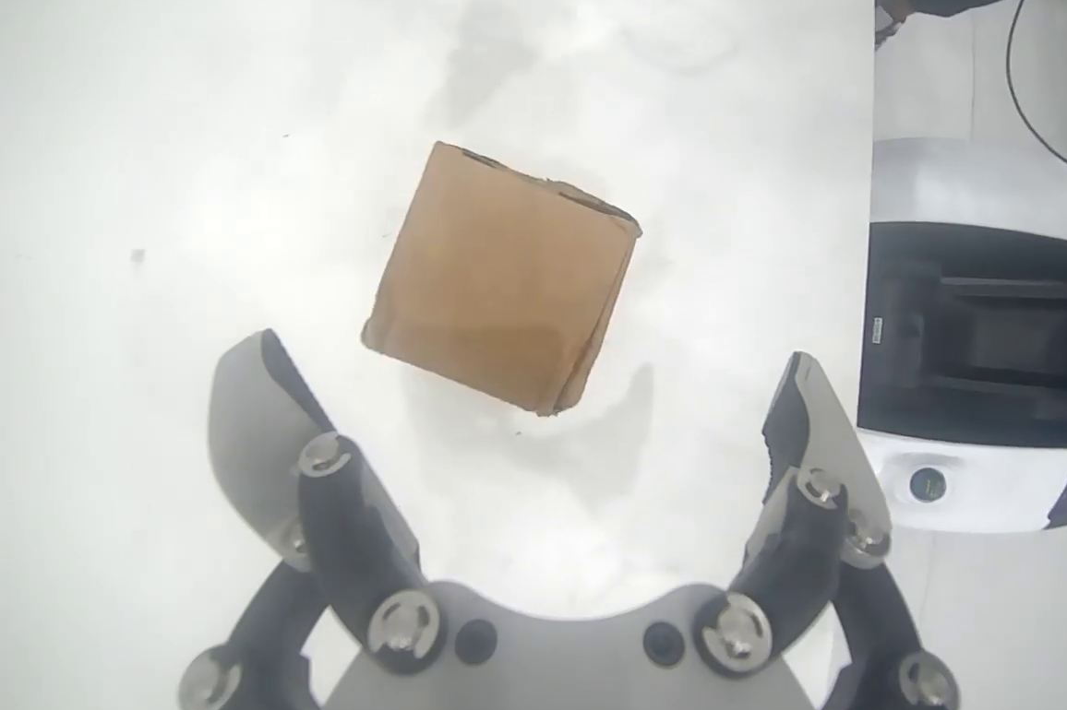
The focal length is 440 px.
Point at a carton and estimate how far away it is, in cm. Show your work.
Pixel: (503, 288)
Edge pixels: (397, 239), (609, 321)
Size in the image = sqrt((609 - 397)^2 + (321 - 239)^2) = 227 px
Real size: about 8.2 cm
Distance from the camera = focal length * real size / size in the image = 440 * 8.2 / 227 = 15.9 cm
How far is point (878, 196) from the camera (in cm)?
60.9
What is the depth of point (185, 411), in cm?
23.6
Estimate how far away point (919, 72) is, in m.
1.010
